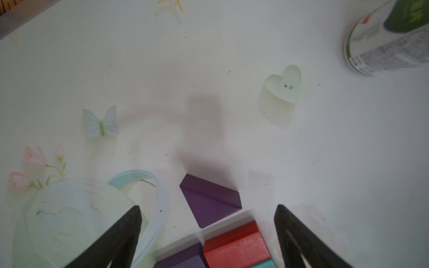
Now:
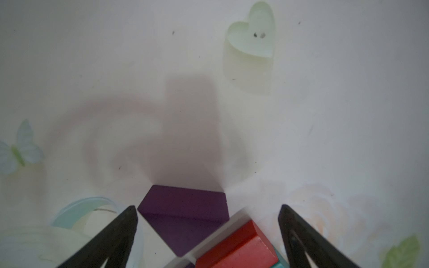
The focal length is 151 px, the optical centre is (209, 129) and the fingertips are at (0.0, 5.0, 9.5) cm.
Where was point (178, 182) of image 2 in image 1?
[205, 176]
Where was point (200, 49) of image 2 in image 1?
[244, 87]
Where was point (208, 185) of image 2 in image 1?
[227, 184]
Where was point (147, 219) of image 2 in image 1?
[183, 193]
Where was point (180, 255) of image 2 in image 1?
[202, 227]
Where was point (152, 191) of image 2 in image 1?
[186, 177]
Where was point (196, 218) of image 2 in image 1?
[220, 202]
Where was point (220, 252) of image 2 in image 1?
[226, 239]
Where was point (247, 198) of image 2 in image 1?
[255, 202]
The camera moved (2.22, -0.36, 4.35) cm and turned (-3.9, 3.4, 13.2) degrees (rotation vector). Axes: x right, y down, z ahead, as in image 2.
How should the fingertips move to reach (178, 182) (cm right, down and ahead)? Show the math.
In image 1: (205, 176)
Lens distortion: small
With the camera's turn undone = (205, 176) rotated by (3.9, -3.4, -13.2) degrees = (206, 166)
Shift in x = 206 - 178 = 28 px
Pixels from centre = 206 - 209 = -3 px
Depth = (focal length × move right - pixels from centre × move ahead) / shift = (151 × 2.22 - (-3) × 4.35) / 28 = (335.22 - (-13.05)) / 28 = 348.27 / 28 = 12.4 cm
Right of the camera ≈ -2.6 cm
Down from the camera ≈ 4.1 cm
Offset = (right, down, depth) - fingertips = (-2.6, 4.1, 12.4) - (0.0, 5.0, 9.5) = (-2.6, -0.9, 2.9) cm
Between the fingers? no
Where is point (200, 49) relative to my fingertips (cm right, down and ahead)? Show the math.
In image 1: (244, 87)
Lens distortion: small
With the camera's turn undone = (244, 87) rotated by (3.9, -3.4, -13.2) degrees = (224, 70)
Shift in x = 224 - 200 = 24 px
Pixels from centre = 224 - 209 = 15 px
Depth = (focal length × move right - pixels from centre × move ahead) / shift = (151 × 2.22 - 15 × 4.35) / 24 = (335.22 - 65.25) / 24 = 269.97 / 24 = 11.2 cm
Right of the camera ≈ -0.7 cm
Down from the camera ≈ -5.6 cm
Offset = (right, down, depth) - fingertips = (-0.7, -5.6, 11.2) - (0.0, 5.0, 9.5) = (-0.7, -10.6, 1.7) cm
Between the fingers? no
